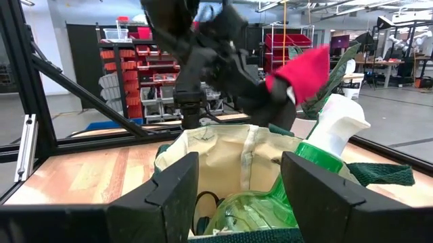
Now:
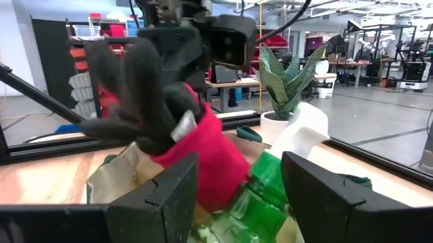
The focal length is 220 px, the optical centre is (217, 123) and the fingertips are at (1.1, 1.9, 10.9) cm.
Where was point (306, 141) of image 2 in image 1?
[344, 131]
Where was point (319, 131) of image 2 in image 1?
[359, 120]
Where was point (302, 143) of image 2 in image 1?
[341, 133]
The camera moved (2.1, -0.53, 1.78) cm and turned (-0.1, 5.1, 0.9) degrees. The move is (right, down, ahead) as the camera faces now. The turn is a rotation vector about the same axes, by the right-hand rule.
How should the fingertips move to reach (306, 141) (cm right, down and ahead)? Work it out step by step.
In image 1: (344, 131)
Lens distortion: small, but there's too little parallax to triangulate reliably
Depth ~ 15.7 cm
Right of the camera = (x - centre x) * depth / focal length = (306 - 217) * 15.7 / 220 = 6.4 cm
Down from the camera = (y - centre y) * depth / focal length = (141 - 123) * 15.7 / 220 = 1.3 cm
Offset = (right, down, depth) - fingertips = (6.4, 1.3, 15.7) - (1.1, 1.9, 10.9) = (5.3, -0.6, 4.8) cm
Between the fingers? no
